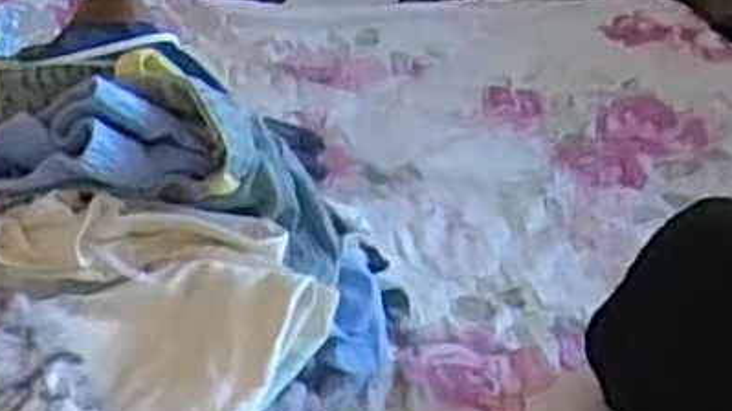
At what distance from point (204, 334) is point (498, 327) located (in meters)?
0.339

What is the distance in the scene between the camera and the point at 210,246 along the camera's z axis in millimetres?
680

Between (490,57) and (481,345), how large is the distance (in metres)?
0.521

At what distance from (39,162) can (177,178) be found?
7.9cm

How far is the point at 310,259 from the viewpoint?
74.1 cm

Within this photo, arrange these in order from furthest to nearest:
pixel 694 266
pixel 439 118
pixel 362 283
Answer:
pixel 439 118 > pixel 362 283 > pixel 694 266

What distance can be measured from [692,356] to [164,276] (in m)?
0.300

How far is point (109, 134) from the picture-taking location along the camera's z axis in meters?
0.627

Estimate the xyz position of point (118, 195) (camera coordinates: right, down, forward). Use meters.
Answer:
(-0.144, -0.006, 0.654)

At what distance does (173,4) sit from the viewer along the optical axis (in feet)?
4.295

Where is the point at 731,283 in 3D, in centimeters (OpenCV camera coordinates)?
(20.3, 4.4, 67.4)

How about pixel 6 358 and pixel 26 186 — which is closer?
pixel 6 358

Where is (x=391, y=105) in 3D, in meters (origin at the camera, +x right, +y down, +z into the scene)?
(0.025, -0.103, 1.198)

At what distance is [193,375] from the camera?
591 millimetres

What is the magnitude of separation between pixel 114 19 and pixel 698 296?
38.1 centimetres

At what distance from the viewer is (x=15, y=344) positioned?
564 mm

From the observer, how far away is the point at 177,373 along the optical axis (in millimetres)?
594

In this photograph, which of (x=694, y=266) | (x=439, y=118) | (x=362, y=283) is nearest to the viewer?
(x=694, y=266)

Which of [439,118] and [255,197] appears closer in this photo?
[255,197]

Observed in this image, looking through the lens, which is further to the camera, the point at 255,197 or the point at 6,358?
the point at 255,197

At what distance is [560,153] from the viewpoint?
1.159 metres

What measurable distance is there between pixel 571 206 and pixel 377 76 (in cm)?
28.8

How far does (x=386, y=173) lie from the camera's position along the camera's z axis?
106.4 centimetres
